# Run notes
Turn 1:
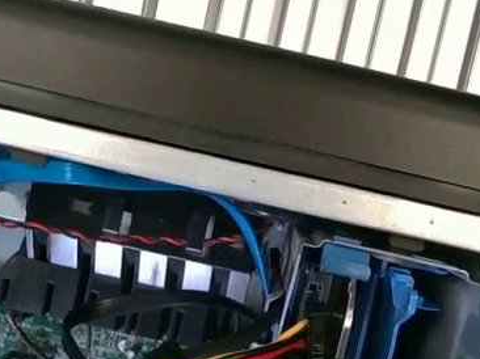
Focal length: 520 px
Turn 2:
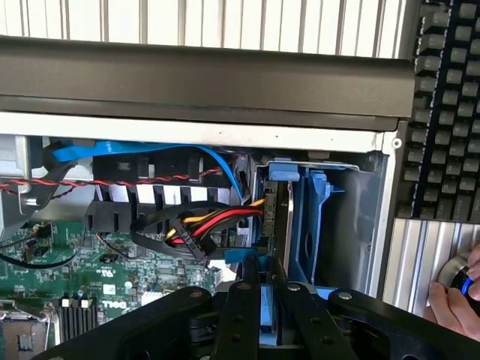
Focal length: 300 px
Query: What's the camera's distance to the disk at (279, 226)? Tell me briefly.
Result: About 177mm from the camera.
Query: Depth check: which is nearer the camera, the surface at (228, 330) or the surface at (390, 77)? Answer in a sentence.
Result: That would be the surface at (228, 330).
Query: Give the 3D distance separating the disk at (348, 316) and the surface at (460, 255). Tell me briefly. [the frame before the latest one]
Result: Approximately 44mm.
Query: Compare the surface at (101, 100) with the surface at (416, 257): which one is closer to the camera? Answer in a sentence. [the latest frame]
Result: The surface at (101, 100) is closest.
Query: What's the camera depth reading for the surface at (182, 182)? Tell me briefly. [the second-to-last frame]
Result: Looks like 161mm.
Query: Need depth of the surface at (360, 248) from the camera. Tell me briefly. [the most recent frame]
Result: Approximately 188mm.
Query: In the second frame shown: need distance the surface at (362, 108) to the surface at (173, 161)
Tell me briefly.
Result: About 132mm, straight-line.
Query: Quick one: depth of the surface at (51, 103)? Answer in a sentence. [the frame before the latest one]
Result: I'd estimate 164mm.
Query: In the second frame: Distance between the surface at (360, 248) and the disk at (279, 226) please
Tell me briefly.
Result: Around 56mm.
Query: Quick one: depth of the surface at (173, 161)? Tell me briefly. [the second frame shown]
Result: Somewhere near 217mm.
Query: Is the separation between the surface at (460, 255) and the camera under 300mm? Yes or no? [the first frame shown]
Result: yes
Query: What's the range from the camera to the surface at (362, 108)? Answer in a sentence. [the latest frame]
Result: The depth is 146mm.
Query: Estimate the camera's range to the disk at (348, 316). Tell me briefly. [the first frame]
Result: About 178mm from the camera.
